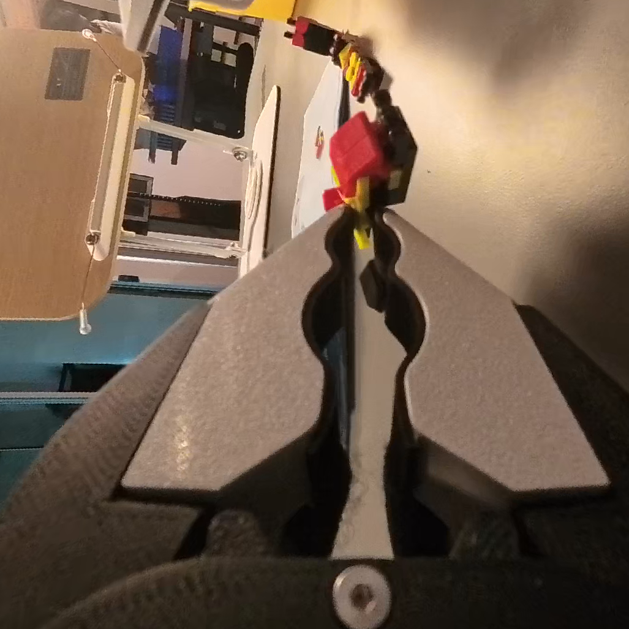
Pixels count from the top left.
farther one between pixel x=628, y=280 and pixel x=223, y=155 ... pixel x=223, y=155
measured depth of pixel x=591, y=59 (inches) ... 4.4
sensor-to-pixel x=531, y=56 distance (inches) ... 5.2
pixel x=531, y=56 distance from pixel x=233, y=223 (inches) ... 116.0
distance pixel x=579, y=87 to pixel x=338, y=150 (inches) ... 2.6
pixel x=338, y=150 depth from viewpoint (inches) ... 5.1
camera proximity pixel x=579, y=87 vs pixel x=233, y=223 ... pixel x=579, y=87
